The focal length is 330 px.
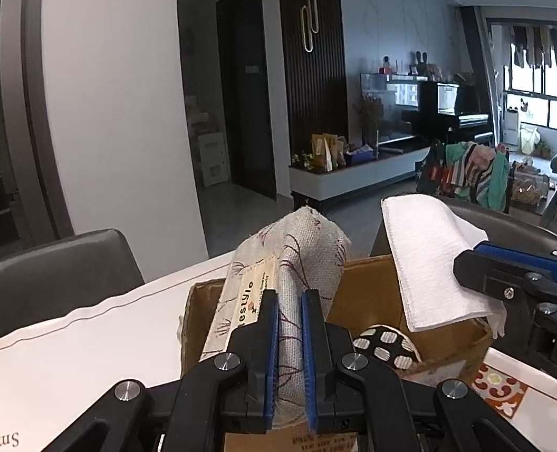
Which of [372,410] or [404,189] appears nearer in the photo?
[372,410]

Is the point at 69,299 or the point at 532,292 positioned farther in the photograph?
the point at 69,299

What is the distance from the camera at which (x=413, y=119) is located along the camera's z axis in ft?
10.837

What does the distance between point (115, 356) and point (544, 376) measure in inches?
23.17

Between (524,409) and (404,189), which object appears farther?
(404,189)

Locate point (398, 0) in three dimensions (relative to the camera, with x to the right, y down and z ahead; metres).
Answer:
(1.307, -2.490, 2.760)

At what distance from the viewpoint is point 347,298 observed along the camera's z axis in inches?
13.10

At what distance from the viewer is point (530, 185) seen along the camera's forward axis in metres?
1.534

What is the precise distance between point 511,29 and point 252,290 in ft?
18.426

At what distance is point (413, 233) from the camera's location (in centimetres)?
15.6

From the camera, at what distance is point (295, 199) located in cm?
281.3

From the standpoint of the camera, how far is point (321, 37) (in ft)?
7.885

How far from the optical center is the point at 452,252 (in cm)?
14.2

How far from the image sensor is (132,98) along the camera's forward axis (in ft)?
3.771

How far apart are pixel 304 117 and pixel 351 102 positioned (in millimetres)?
570

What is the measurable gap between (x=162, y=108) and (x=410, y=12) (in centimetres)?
326.4

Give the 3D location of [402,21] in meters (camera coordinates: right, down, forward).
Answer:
(1.356, -2.266, 2.880)
